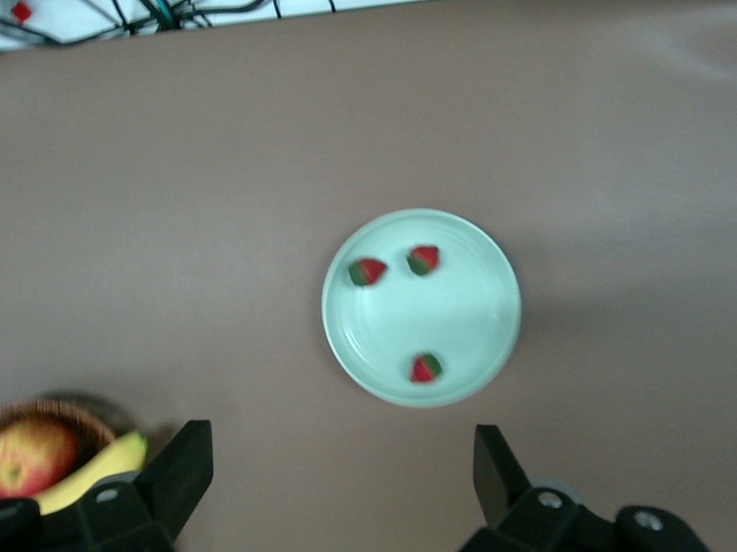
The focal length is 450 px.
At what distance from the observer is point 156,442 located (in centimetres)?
48.8

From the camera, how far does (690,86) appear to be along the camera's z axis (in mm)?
462

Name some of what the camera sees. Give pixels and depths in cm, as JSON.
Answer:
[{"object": "banana", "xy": [99, 469], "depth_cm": 42.3}, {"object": "berries", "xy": [366, 270], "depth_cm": 44.5}, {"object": "plate", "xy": [468, 312], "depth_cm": 47.2}, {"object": "red-yellow apple", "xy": [30, 452], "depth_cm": 42.2}, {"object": "basket", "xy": [80, 412], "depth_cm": 45.4}]

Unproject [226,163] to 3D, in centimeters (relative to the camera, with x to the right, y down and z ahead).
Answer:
(-15.5, -12.5, 47.4)

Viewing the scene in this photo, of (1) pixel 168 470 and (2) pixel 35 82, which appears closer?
(1) pixel 168 470

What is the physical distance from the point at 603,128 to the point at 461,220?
186mm

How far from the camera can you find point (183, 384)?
1.591 feet

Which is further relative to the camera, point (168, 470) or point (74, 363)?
point (74, 363)

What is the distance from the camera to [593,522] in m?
0.104

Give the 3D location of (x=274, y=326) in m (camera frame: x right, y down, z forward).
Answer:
(-0.105, 0.049, 0.481)

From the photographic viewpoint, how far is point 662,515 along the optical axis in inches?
3.75

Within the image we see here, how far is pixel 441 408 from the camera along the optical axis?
48.1 cm

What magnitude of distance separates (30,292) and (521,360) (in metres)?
0.537

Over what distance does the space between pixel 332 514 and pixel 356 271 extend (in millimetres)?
271

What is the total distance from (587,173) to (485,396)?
0.856ft

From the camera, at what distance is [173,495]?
12.1 centimetres

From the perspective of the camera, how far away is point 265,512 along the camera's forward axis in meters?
0.489

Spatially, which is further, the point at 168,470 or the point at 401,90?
the point at 401,90
